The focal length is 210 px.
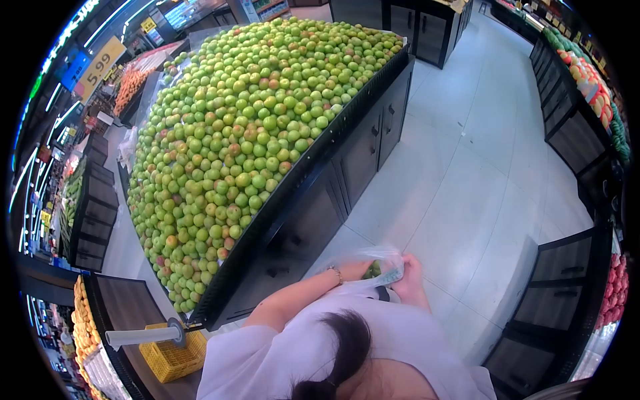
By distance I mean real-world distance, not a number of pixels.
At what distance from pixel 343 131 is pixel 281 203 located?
1.100ft

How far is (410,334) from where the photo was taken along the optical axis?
20.6cm

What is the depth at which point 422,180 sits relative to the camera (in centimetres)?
138.3

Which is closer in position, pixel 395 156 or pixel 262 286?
pixel 262 286

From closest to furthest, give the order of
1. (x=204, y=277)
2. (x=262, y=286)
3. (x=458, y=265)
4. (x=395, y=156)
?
(x=204, y=277), (x=262, y=286), (x=458, y=265), (x=395, y=156)

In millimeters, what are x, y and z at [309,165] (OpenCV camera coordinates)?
(-46, -134, 659)

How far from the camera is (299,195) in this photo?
0.704 metres

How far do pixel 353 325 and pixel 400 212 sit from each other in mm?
1273

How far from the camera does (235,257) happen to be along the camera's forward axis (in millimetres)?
574

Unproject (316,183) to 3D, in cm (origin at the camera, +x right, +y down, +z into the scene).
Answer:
(-2.5, -8.5, 73.9)

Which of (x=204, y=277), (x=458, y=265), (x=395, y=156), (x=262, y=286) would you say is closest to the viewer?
(x=204, y=277)

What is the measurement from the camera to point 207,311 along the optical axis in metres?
0.559

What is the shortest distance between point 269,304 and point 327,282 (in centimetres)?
16.6

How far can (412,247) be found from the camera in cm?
125.4

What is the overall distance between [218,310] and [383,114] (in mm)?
1090

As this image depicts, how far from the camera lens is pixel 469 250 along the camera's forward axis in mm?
1161

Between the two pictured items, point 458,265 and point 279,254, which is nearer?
point 279,254

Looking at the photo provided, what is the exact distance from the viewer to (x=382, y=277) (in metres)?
0.391

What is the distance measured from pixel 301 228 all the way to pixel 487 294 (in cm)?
140.2

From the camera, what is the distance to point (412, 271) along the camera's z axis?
1.216 ft

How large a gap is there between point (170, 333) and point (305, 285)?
58.5cm

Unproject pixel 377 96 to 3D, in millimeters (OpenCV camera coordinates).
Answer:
(214, -443, 714)

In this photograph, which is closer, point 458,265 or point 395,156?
point 458,265
